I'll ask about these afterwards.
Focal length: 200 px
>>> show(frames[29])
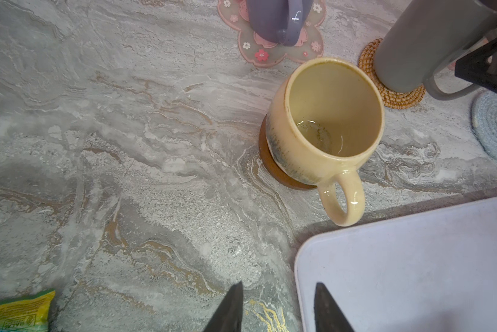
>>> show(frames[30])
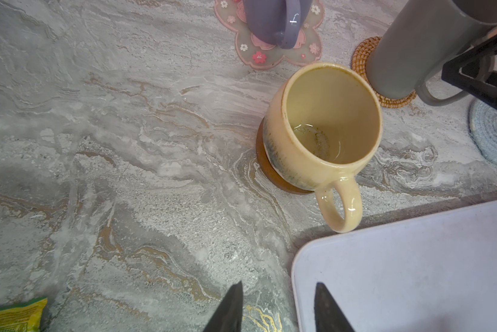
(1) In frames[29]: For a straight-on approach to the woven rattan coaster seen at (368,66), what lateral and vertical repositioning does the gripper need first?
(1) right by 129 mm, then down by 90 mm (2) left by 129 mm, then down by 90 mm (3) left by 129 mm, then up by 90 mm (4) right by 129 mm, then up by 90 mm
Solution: 4
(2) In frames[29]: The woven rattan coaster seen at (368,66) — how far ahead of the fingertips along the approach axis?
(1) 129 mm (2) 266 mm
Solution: 2
